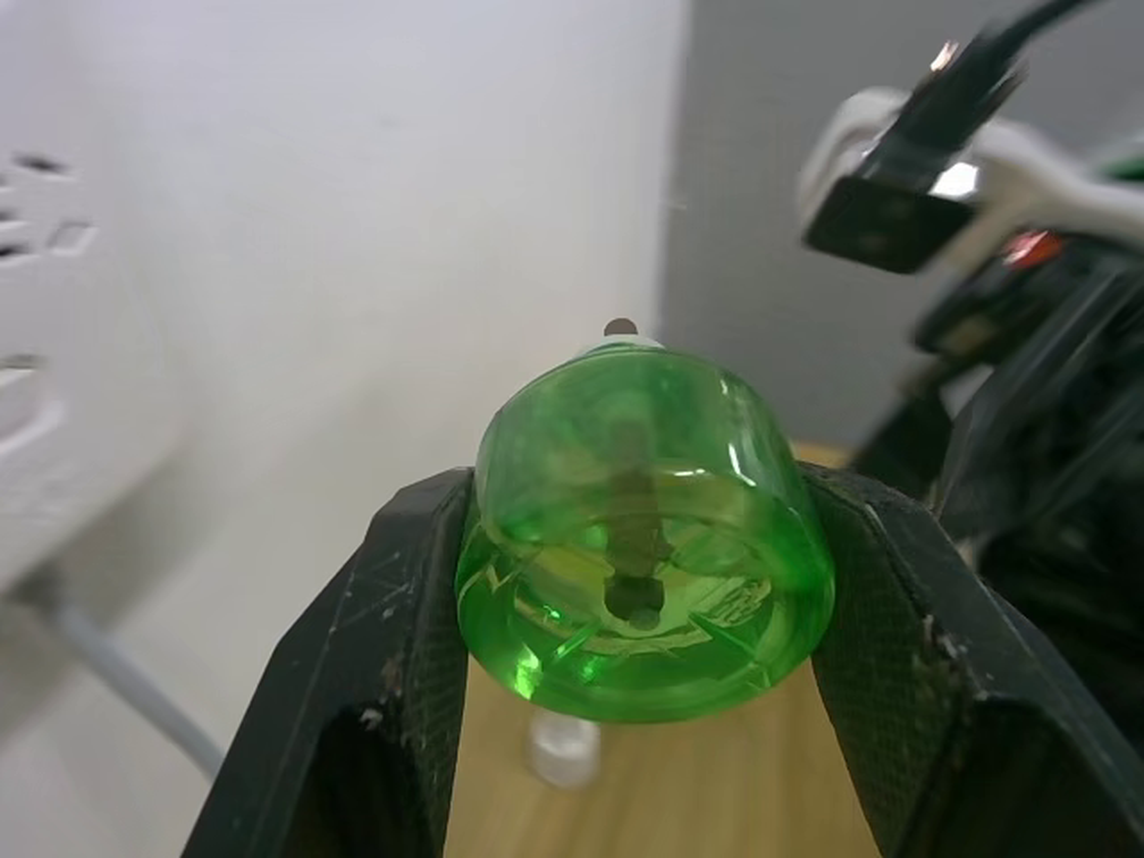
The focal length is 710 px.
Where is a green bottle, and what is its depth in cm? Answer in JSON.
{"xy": [646, 571], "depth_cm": 7.9}
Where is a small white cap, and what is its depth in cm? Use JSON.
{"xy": [578, 764], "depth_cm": 33.1}
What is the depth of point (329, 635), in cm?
6.5
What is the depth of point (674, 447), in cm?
7.6
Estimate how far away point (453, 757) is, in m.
0.078
